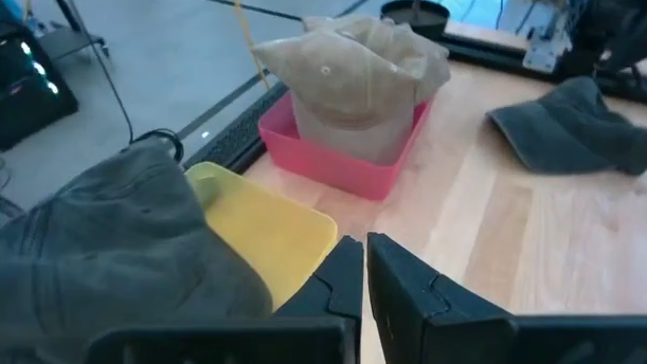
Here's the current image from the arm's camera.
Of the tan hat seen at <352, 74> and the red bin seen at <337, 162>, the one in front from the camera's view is the tan hat.
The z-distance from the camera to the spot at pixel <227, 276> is 30.2 cm.
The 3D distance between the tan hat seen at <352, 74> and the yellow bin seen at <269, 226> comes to 19.2 cm.
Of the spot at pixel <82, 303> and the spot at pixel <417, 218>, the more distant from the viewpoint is the spot at pixel <417, 218>.
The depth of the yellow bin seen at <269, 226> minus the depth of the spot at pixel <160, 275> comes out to 15.2 cm.
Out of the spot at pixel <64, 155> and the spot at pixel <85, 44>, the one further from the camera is the spot at pixel <85, 44>.
